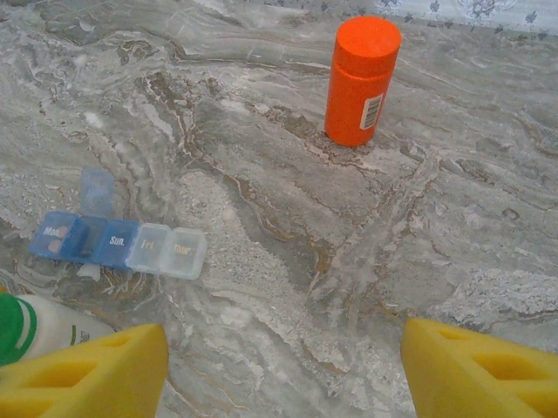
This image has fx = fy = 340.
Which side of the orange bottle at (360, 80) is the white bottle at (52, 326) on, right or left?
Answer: left
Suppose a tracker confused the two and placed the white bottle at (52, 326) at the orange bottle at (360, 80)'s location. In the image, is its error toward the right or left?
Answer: right
